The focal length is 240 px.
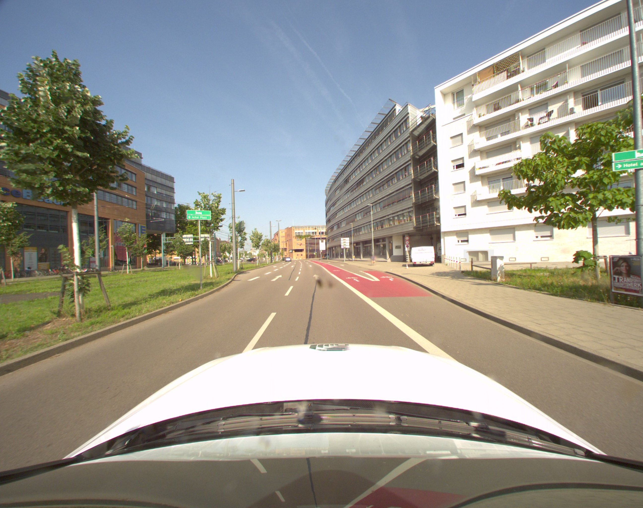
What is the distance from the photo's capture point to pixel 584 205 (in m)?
7.80

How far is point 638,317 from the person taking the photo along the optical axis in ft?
15.2

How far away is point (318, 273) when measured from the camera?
71.6 feet

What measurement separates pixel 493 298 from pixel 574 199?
4.91 m

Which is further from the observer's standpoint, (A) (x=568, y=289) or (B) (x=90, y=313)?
(A) (x=568, y=289)

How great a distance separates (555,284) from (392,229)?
31.2m

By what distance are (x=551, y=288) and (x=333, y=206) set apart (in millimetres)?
67892

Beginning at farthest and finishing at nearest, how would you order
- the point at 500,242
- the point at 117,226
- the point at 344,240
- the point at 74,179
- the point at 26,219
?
1. the point at 344,240
2. the point at 117,226
3. the point at 500,242
4. the point at 26,219
5. the point at 74,179

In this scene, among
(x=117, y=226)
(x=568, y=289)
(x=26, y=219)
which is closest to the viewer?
(x=568, y=289)

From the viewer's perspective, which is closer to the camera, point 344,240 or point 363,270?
point 363,270

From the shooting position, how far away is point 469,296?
7.81 metres

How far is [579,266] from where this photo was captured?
8.88 m

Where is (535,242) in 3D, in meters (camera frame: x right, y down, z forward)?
(20.45, -0.99, 23.51)

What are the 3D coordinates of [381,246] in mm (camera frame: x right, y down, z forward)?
(12706, -1410, 55315)

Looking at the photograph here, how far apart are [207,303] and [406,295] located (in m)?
7.06

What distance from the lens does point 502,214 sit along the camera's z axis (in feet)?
81.5

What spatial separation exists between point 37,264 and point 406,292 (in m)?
53.6

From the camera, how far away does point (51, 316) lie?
21.2 feet

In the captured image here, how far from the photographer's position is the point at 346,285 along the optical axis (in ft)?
40.0

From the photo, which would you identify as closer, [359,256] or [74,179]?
[74,179]

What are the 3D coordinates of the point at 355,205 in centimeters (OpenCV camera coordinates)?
(672, -1075, 5498)

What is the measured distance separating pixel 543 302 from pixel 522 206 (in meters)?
5.61

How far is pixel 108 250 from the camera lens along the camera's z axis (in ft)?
157
